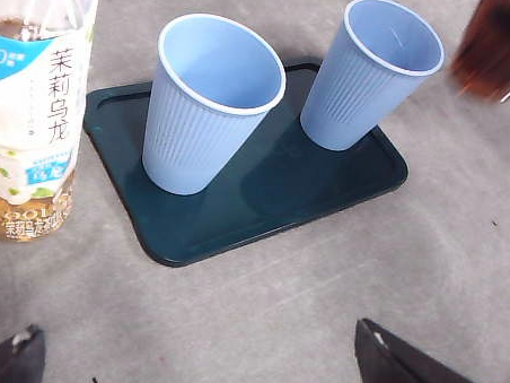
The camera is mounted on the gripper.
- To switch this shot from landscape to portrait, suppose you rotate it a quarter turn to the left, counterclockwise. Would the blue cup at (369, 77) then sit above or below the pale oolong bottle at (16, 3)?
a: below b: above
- b
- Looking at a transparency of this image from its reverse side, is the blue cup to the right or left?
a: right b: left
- b
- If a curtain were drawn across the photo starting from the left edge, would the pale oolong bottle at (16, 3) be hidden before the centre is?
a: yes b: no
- a
